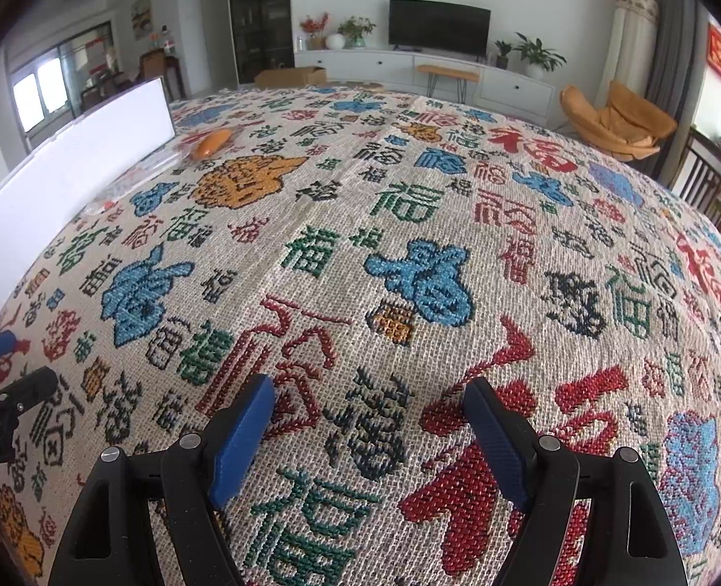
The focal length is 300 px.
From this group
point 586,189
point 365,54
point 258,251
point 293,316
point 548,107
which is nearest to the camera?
point 293,316

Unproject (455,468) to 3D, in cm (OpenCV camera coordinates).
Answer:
(3.6, 6.6, 9.7)

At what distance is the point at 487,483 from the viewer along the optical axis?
9.2cm

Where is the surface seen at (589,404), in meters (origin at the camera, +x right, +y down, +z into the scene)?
(0.109, 0.053, 0.107)

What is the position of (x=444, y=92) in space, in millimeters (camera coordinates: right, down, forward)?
(688, -1679, 2065)

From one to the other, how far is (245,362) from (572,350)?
0.16 metres

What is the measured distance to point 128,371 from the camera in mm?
121

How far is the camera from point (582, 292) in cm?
15.0

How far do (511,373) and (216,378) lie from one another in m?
0.13

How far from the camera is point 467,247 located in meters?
0.17

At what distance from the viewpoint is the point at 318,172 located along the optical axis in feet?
0.76

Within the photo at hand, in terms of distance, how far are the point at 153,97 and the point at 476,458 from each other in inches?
19.78

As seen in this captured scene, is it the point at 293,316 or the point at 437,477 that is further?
the point at 293,316

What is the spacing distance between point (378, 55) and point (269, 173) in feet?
8.81

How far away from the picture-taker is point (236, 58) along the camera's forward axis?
2.41m

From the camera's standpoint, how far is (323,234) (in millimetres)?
181

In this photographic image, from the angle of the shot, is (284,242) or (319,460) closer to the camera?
(319,460)

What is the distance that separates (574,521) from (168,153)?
48.8 centimetres

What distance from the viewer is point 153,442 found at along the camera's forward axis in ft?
0.32

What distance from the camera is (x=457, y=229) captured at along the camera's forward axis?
180 mm

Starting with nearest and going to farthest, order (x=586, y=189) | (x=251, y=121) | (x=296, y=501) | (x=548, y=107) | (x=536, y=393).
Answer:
(x=296, y=501), (x=536, y=393), (x=586, y=189), (x=251, y=121), (x=548, y=107)

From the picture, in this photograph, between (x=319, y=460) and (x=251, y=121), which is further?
(x=251, y=121)

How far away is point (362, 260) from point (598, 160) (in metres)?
0.42
